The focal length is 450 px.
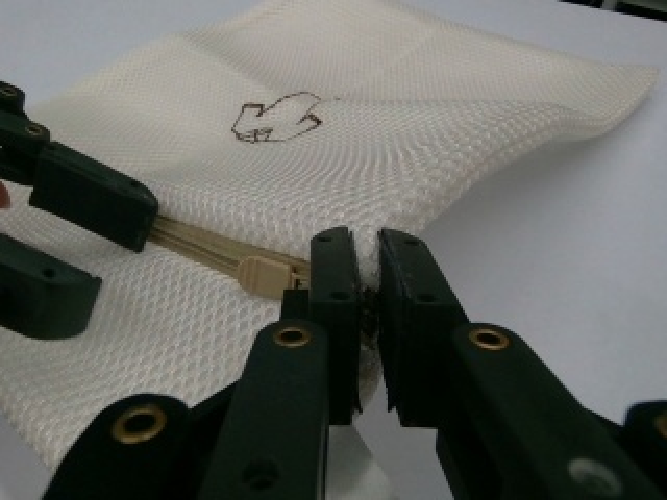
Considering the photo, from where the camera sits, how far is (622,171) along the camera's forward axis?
245mm

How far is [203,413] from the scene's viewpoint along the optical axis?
0.063 m

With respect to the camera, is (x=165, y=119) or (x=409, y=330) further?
(x=165, y=119)

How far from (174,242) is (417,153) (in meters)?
0.092

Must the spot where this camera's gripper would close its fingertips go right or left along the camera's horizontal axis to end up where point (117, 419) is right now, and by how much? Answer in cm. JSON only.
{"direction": "left", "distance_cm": 3.4}

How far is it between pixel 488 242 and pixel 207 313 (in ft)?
0.464

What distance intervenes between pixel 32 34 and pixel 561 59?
0.409m

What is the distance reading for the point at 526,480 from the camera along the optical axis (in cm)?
4.8

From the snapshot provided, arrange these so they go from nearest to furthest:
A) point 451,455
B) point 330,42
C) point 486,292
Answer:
point 451,455 → point 486,292 → point 330,42

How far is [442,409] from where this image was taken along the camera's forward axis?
3.08 inches

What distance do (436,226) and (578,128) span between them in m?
0.085

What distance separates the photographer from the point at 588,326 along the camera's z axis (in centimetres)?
18.6

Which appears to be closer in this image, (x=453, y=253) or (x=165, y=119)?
(x=453, y=253)

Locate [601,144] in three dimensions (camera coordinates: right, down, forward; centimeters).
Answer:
(15.3, -6.0, 26.0)

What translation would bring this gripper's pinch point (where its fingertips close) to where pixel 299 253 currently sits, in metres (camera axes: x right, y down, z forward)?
(-0.016, -0.006, 0.010)

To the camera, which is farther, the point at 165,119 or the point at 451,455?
the point at 165,119

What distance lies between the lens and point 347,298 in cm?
7.8

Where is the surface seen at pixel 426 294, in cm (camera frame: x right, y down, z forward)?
(1.6, 0.8, 7.8)

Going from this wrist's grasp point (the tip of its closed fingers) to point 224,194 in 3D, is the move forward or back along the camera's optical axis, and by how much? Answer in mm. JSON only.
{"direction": "forward", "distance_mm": 35}

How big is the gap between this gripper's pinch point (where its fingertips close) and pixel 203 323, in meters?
0.046

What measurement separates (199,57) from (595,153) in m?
0.265

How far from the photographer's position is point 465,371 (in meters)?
0.065

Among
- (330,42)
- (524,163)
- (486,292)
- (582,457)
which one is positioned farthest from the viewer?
(330,42)

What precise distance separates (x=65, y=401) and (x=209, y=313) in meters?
0.040

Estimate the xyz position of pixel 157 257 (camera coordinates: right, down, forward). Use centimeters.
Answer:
(-6.1, 0.3, 15.5)

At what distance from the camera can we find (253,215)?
13.3 centimetres

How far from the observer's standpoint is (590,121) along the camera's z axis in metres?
0.244
